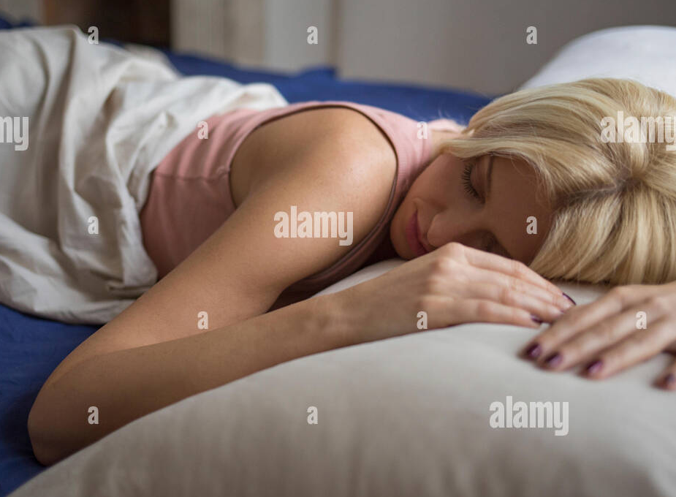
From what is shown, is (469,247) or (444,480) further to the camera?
(469,247)

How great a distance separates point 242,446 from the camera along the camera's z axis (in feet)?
1.60

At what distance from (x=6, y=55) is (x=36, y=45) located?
2.0 inches

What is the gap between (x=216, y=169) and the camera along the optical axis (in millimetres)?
979

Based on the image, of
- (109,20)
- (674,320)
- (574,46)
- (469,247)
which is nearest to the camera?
(674,320)

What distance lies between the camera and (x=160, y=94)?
3.81 ft

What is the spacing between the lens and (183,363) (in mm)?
635

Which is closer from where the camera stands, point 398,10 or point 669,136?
point 669,136

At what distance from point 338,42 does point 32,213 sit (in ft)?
9.05

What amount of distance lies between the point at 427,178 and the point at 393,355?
1.19 feet

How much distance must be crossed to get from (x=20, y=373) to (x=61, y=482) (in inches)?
12.5

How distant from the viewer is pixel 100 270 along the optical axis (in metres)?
0.99

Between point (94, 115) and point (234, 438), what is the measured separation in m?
0.78

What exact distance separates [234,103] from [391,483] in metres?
0.92

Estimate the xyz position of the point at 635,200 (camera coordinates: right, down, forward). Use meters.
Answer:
(0.28, -0.05, 0.68)

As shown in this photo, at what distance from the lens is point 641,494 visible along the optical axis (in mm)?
417

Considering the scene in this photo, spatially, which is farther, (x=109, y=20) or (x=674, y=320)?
(x=109, y=20)

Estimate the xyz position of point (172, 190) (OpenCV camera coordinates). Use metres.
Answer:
(-0.24, -0.08, 1.01)

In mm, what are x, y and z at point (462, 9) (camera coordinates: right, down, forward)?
(549, -1053, 3118)

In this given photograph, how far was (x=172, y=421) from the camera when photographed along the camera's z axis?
0.52 metres

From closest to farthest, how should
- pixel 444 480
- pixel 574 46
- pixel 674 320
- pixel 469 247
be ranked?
pixel 444 480, pixel 674 320, pixel 469 247, pixel 574 46

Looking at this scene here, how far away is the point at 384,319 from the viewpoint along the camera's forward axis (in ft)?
1.99

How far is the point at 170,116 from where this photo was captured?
43.7 inches
